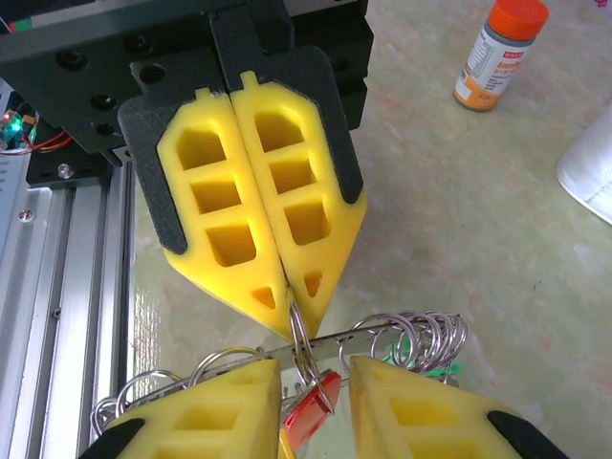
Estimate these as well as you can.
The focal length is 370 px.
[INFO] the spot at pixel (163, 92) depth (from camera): 9 cm
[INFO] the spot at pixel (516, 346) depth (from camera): 29 cm
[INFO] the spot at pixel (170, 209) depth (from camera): 9 cm
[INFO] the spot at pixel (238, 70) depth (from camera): 9 cm
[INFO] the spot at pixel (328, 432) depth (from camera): 25 cm
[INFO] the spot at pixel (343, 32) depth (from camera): 12 cm
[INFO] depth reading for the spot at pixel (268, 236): 9 cm
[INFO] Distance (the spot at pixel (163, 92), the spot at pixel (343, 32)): 7 cm
